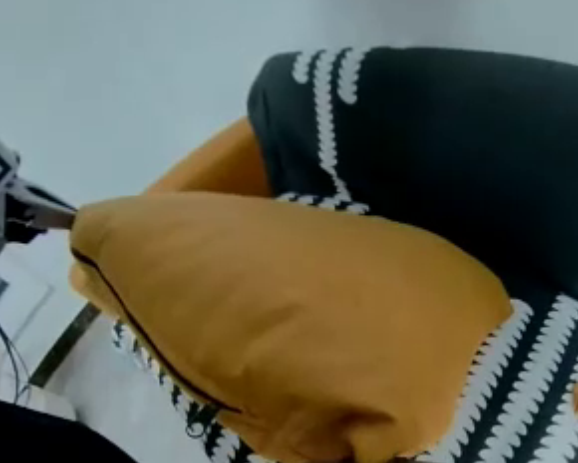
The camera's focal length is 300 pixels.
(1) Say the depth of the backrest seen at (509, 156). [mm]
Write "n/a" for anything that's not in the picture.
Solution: 329
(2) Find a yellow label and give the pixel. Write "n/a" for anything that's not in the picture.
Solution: n/a
